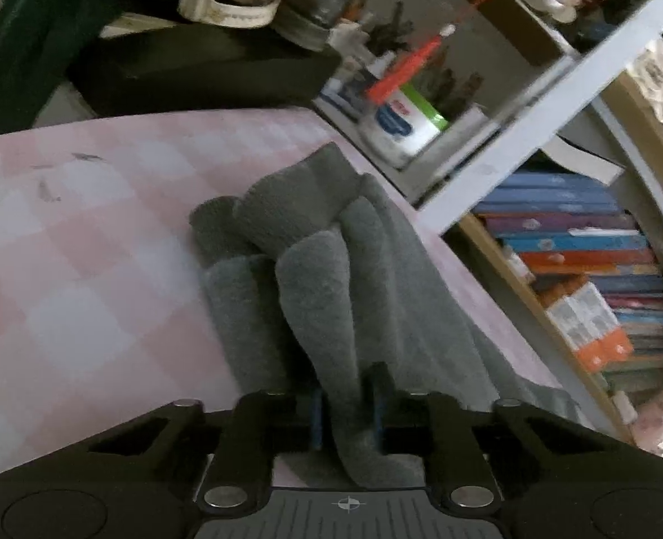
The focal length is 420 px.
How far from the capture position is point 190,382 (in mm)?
131

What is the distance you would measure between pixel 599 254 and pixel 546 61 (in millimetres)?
316

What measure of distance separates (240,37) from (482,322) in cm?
36.5

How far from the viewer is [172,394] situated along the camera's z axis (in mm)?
122

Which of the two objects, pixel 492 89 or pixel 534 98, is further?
pixel 492 89

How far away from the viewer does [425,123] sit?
0.525 metres

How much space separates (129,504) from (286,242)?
100 mm

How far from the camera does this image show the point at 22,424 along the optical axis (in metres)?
0.080

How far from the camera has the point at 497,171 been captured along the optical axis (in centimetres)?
46.4

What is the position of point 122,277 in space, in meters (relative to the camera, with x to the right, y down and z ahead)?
(-0.074, 0.003, 0.137)

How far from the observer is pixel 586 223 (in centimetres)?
53.1

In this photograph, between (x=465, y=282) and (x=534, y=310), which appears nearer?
(x=465, y=282)

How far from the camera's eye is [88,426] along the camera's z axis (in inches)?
3.73

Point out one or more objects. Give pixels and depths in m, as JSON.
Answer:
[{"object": "black box", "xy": [192, 69], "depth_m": 0.261}, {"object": "bunched grey cloth", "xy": [305, 243], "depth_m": 0.134}]

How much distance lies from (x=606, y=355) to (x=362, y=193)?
54.6cm

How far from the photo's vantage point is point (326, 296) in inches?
5.06

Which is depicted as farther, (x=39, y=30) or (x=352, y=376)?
(x=39, y=30)

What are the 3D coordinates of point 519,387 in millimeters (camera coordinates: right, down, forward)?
(132, 83, 268)
